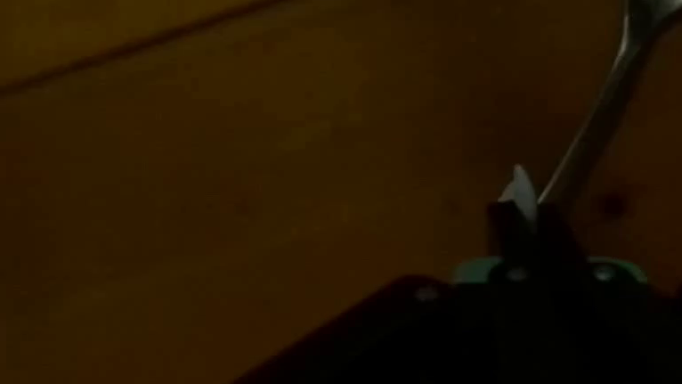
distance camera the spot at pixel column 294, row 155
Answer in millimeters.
about 233 mm
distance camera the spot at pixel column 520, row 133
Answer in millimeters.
about 227 mm
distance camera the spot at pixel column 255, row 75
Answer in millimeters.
about 227 mm
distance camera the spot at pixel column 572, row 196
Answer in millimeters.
about 232 mm
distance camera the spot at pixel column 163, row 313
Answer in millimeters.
about 249 mm
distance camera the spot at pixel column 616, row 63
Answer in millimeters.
about 219 mm
